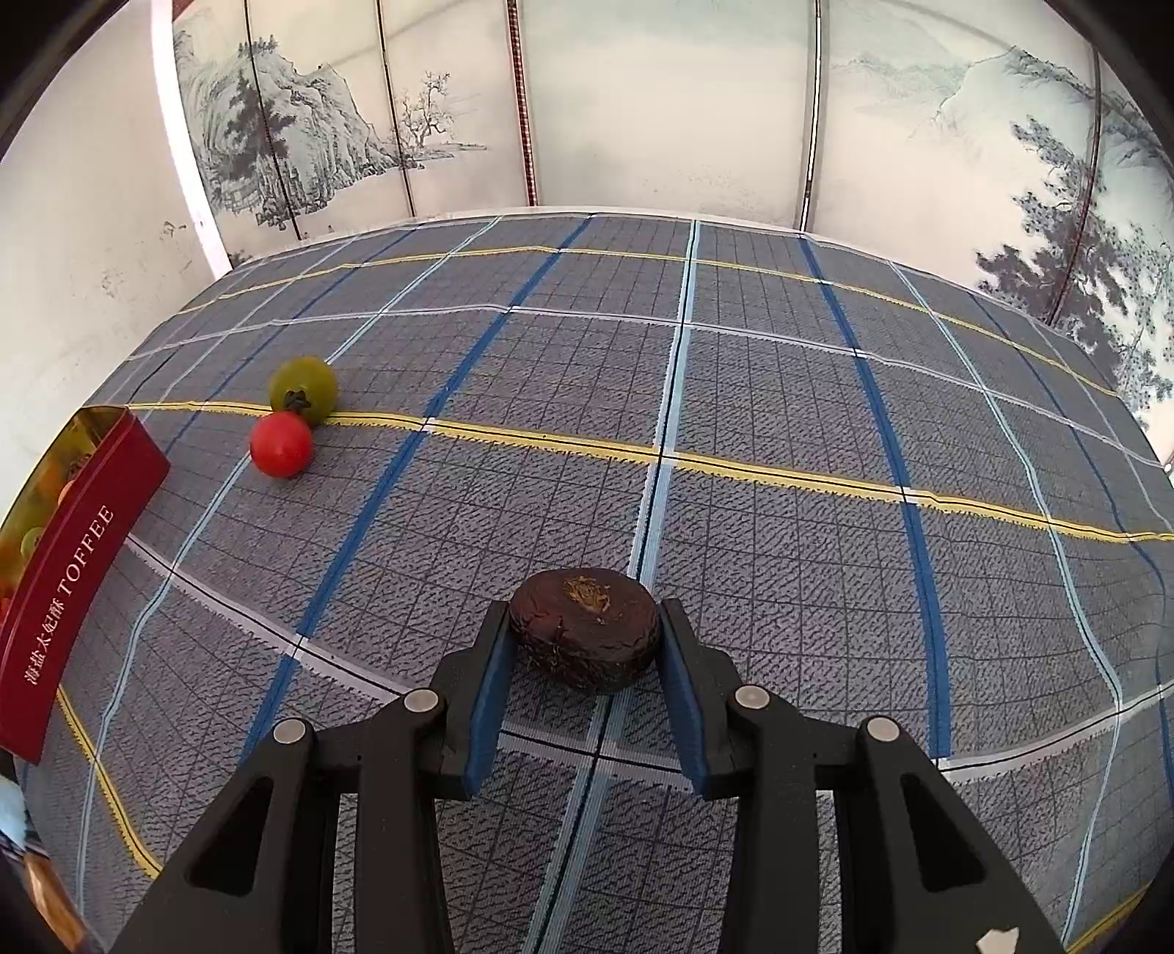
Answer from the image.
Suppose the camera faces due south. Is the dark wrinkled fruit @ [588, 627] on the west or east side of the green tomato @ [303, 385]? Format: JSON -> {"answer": "west"}
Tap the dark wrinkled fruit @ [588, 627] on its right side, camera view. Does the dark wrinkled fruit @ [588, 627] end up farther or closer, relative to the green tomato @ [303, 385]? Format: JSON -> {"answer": "closer"}
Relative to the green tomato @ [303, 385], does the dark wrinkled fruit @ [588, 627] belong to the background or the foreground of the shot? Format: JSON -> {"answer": "the foreground"}
